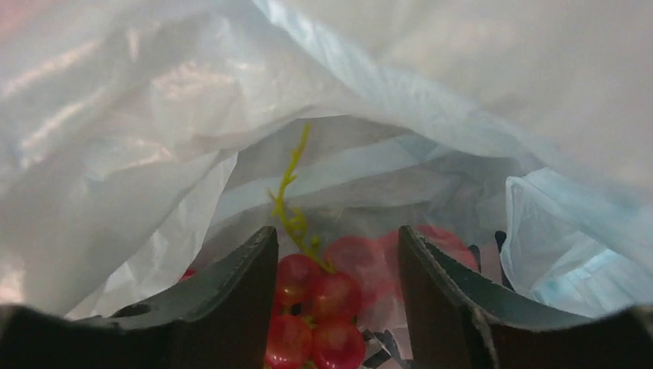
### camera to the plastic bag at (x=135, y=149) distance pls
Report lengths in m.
approx. 0.150 meters

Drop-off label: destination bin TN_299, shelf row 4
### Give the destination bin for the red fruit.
TN_299

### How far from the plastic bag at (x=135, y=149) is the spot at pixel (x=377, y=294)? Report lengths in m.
approx. 0.105 meters

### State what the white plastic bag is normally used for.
Carrying or holding items

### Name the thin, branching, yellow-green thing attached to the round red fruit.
A stem

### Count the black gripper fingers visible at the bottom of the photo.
There are two black gripper fingers.

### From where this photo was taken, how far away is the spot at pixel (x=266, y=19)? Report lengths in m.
approx. 0.149 meters

